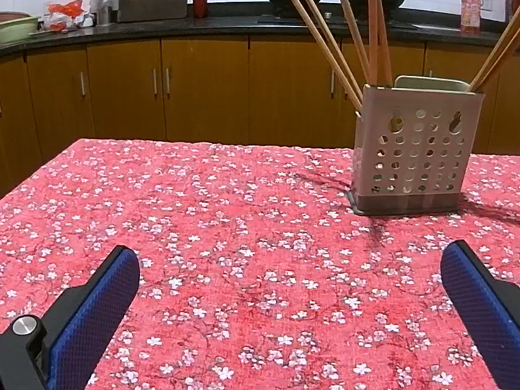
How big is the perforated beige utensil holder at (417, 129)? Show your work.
Physical size ≈ 15.9 cm
Opposite edges: (407, 214), (424, 77)
Size in the image = √((424 - 407)² + (214 - 77)²) = 138 px
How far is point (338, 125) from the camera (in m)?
1.609
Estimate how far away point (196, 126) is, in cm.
158.7
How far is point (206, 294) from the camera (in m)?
0.271
